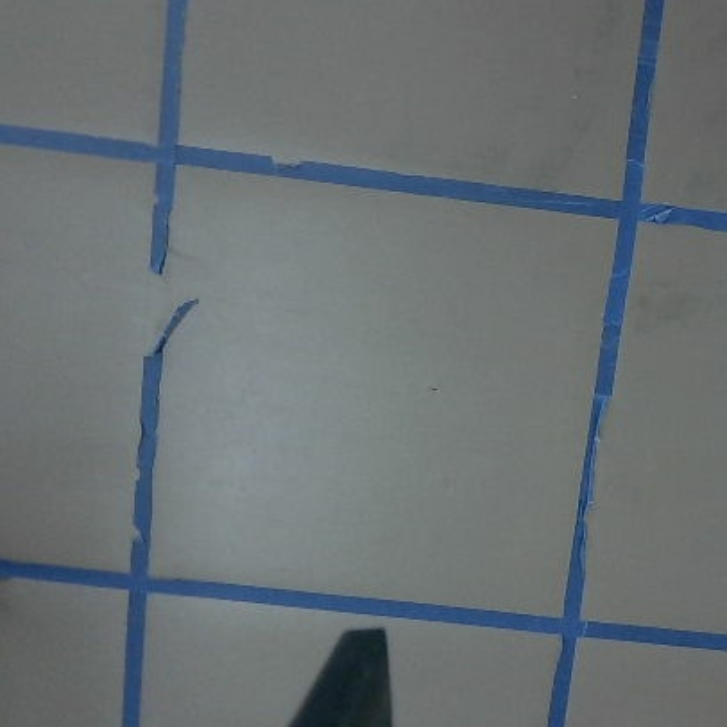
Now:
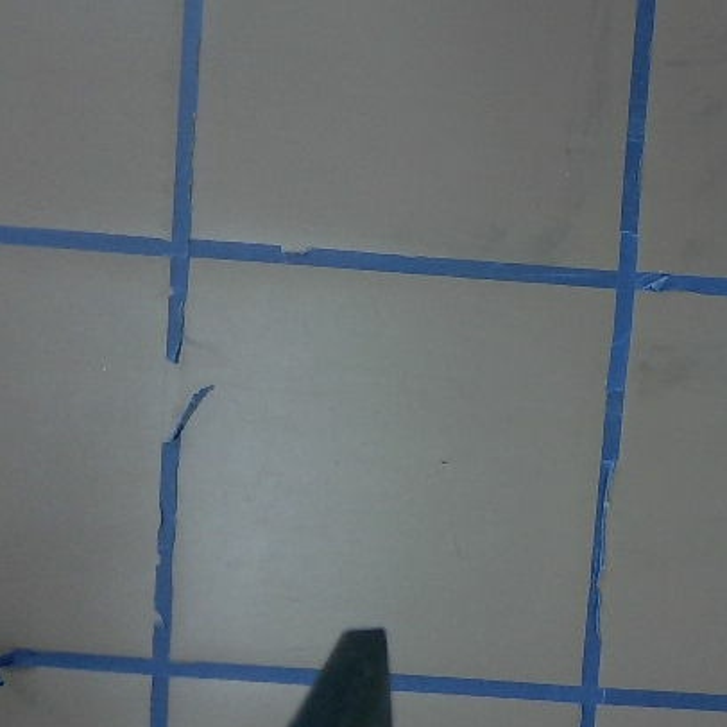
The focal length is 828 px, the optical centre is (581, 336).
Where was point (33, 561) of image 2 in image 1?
[9, 471]
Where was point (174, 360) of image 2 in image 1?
[158, 271]
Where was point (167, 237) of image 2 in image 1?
[153, 142]
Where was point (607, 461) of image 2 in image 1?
[601, 395]
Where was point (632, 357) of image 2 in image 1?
[632, 290]
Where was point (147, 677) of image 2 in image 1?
[125, 592]
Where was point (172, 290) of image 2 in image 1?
[157, 199]
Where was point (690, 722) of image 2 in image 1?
[670, 658]
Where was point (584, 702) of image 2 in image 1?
[565, 634]
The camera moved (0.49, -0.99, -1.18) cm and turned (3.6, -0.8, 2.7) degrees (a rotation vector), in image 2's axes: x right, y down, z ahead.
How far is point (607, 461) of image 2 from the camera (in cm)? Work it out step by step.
In image 1: (601, 395)
Lens distortion: small
With the camera's turn undone = (601, 395) rotated by (-3.6, 0.8, -2.7) degrees = (617, 446)
Shift in y = 446 − 461 = -15 px
Pixels from centre = 446 − 336 = 110 px
Depth = (focal length × move down − pixels from centre × move ahead) ÷ shift = (828 × (-0.99) − 110 × (-1.18)) ÷ (-15) = (-819.72 − (-129.8)) ÷ (-15) = -689.92 ÷ (-15) = 46.0 cm
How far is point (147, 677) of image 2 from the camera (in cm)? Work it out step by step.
In image 1: (125, 592)
Lens distortion: small
With the camera's turn undone = (125, 592) rotated by (-3.6, 0.8, -2.7) degrees = (144, 669)
Shift in y = 669 − 677 = -8 px, too small to triangulate
Estimated depth ≈ 47.3 cm
